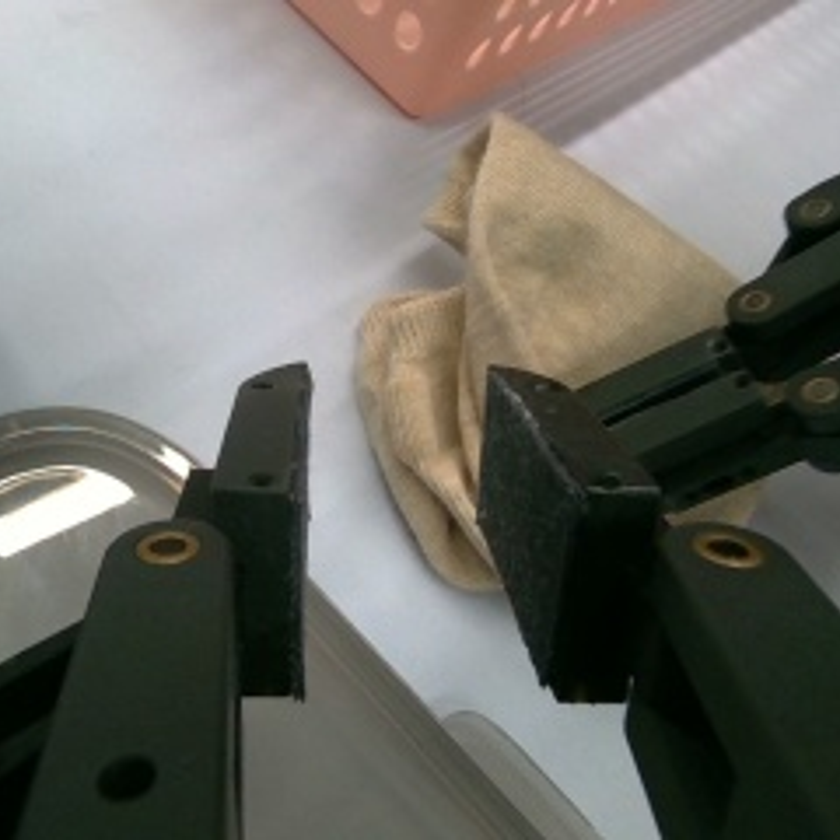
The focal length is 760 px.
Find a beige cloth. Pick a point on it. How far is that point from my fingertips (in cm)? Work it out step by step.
Where the fingertips would meet: at (391, 463), depth ~ 11.2 cm
Beige cloth: at (586, 288), depth ~ 14.9 cm
Forward = object depth - fingertip depth = 14.9 - 11.2 = 3.7 cm
Right of the fingertips ~ 4.2 cm
Down from the fingertips ~ -3.2 cm
Distance = sqrt(forward**2 + right**2 + down**2) = sqrt(3.7**2 + 4.2**2 + (-3.2)**2) = 6.4 cm
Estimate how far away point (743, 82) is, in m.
0.285
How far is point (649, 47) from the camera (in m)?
0.275
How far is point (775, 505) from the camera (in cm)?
19.0
